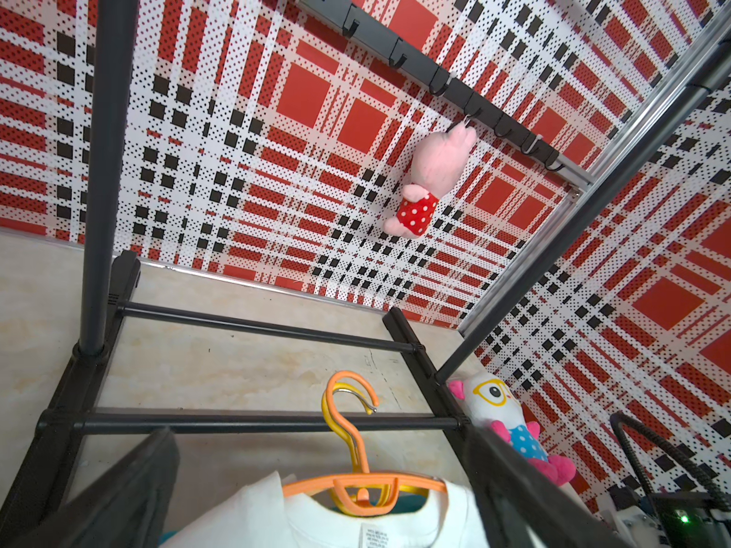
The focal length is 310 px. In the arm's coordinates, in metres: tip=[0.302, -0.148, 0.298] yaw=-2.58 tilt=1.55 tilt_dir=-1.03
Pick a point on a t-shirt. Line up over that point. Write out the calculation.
T-shirt: at (256, 520)
Where the gripper would land: below the picture
Offset right in the picture ≈ 0.020 m
Offset up in the picture ≈ 0.043 m
Picture right, in the arm's axes = (cos(yaw), sin(yaw)) = (cos(-2.58), sin(-2.58)) = (-0.846, -0.533)
Picture up, in the arm's axes = (-sin(yaw), cos(yaw)) = (0.533, -0.846)
Move = offset right * picture right + offset up * picture up = 0.020 * (-0.846, -0.533) + 0.043 * (0.533, -0.846) = (0.006, -0.047) m
Goal = tip + move = (0.302, -0.148) + (0.006, -0.047) = (0.308, -0.195) m
Length of the move = sqrt(0.006^2 + (-0.047)^2) = 0.047 m
Lined up to begin with (within 0.02 m)? 0.047 >= 0.02, so no
